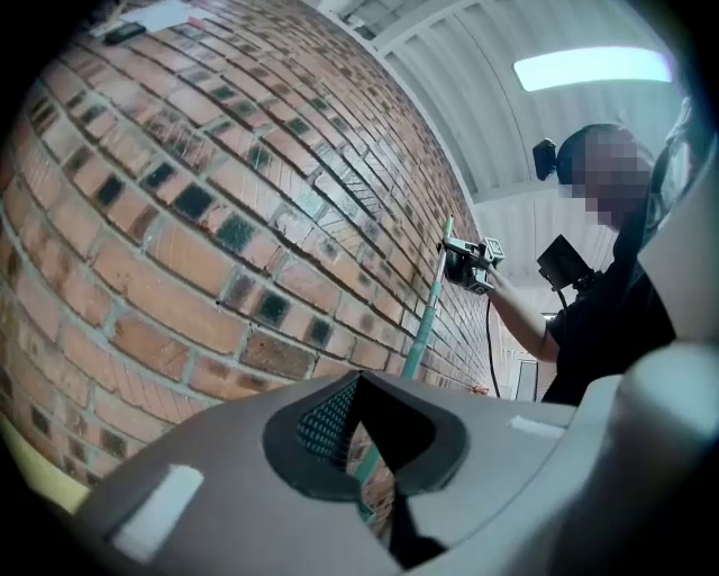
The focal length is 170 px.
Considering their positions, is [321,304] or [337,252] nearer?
[321,304]

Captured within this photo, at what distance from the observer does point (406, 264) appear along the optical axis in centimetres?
47.1

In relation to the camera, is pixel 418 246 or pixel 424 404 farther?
pixel 418 246

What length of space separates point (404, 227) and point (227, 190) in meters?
0.438

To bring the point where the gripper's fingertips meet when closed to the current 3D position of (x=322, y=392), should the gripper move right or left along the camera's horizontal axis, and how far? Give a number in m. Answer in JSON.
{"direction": "left", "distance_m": 0.026}

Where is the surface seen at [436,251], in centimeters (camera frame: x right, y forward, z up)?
(30.3, 62.7, 14.1)

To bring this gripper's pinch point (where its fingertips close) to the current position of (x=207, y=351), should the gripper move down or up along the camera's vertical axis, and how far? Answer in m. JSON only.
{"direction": "down", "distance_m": 0.030}

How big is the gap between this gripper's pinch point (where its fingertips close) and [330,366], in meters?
0.214

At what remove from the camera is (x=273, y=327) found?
232mm

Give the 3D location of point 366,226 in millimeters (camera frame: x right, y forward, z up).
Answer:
(17, 371, 137)

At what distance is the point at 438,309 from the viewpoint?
61.7 centimetres

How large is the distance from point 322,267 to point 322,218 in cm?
9.1

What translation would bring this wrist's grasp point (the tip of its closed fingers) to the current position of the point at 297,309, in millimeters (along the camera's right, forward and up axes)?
(-107, 149, 17)

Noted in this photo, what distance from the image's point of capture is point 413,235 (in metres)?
0.512

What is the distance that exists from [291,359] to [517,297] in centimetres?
56.1

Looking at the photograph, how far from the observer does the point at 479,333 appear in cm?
123.9

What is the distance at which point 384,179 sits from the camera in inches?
16.90

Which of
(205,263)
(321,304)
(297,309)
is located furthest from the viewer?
(321,304)

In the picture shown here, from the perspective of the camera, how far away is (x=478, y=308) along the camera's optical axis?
119.7 centimetres

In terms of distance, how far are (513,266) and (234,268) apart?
10.390 ft

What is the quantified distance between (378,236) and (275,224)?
0.771 feet

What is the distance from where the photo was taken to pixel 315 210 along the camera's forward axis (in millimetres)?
285

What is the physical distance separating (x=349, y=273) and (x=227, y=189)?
25.2 cm

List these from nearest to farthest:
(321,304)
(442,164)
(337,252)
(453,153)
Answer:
1. (321,304)
2. (337,252)
3. (442,164)
4. (453,153)

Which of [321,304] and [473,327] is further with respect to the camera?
[473,327]

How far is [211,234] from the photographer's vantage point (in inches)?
6.99

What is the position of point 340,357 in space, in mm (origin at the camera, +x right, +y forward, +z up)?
(-35, 310, -134)
